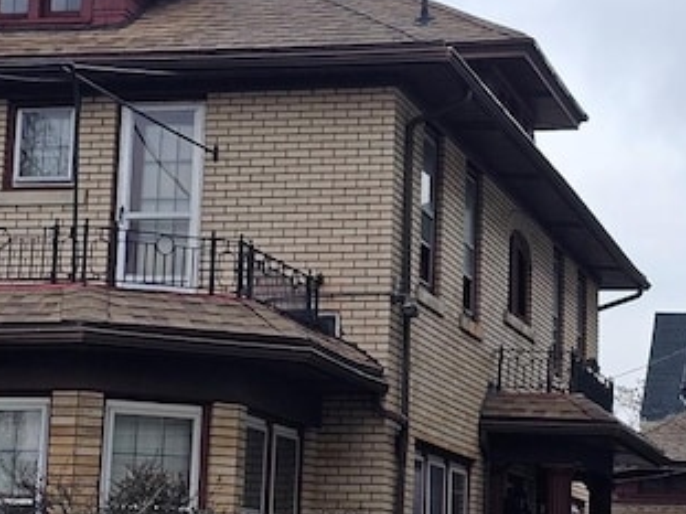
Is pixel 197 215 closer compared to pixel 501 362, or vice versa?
pixel 197 215

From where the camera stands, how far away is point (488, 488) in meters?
20.2

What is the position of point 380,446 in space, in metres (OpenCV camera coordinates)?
(0.32, 1.63, 16.27)

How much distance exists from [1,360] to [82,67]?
10.1 ft

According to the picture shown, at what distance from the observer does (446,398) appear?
18388 mm

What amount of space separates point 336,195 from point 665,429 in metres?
16.5

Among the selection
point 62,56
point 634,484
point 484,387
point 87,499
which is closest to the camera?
point 87,499

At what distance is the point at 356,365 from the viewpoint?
50.4 feet

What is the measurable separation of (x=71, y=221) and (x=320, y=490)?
127 inches

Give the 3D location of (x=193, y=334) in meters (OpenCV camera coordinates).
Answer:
(-1.10, 0.57, 13.91)

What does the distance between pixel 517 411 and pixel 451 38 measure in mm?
3940

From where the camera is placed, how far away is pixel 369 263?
16254mm

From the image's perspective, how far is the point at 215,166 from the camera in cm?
1671

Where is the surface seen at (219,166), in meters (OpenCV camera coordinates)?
(-1.09, -0.80, 16.70)

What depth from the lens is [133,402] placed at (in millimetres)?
14487

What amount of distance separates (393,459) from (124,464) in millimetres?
2929

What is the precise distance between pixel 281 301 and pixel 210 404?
169cm

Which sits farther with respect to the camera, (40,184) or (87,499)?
(40,184)

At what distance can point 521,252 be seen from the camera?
22083 millimetres

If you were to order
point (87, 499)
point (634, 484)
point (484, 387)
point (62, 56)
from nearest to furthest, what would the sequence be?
point (87, 499) → point (62, 56) → point (484, 387) → point (634, 484)

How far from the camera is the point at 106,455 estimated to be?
14.3m

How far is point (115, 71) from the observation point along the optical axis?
1625 cm
